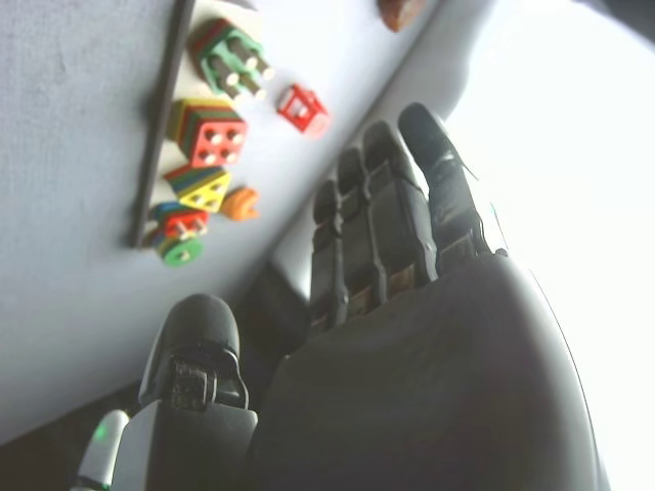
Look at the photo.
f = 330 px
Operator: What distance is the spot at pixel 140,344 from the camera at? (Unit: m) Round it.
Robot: About 0.48 m.
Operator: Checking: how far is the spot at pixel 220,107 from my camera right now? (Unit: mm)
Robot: About 196 mm.
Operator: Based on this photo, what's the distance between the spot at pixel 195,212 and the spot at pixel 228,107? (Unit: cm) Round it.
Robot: About 11 cm.
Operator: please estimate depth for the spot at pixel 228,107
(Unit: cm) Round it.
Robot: About 20 cm.
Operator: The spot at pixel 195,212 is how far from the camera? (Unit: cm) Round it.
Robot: About 28 cm.
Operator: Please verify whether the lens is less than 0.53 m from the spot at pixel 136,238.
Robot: Yes.
